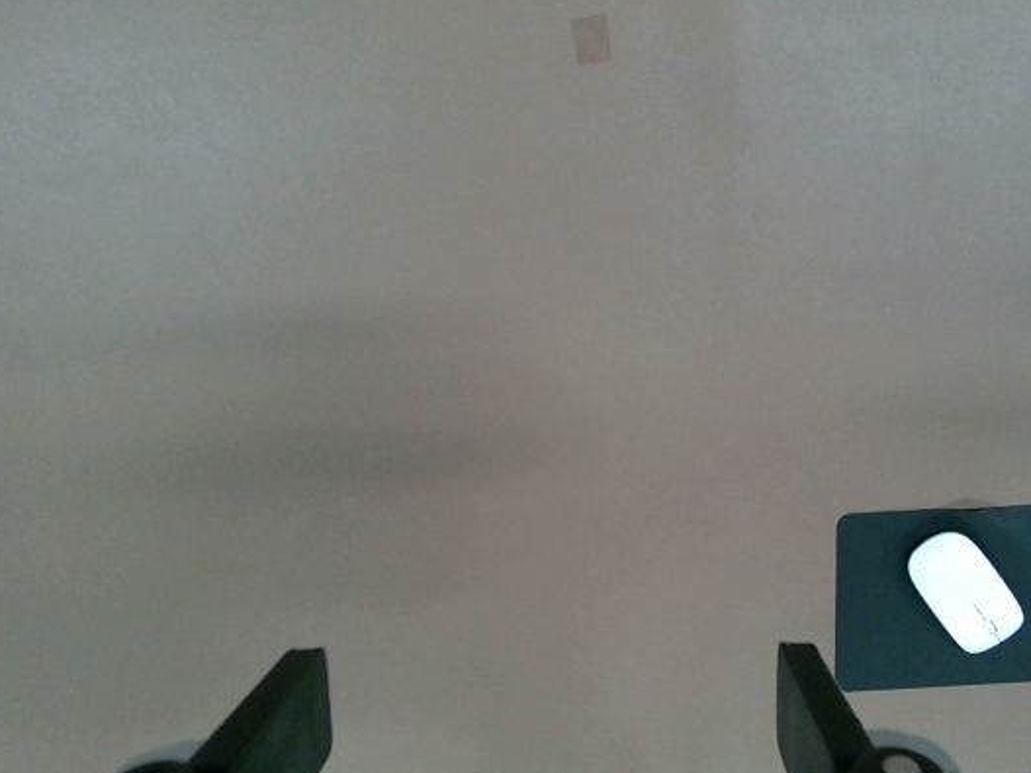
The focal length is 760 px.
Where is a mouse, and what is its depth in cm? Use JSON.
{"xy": [965, 593], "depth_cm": 58.5}
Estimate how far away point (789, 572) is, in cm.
60.4
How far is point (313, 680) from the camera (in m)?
0.144
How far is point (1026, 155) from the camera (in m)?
0.522
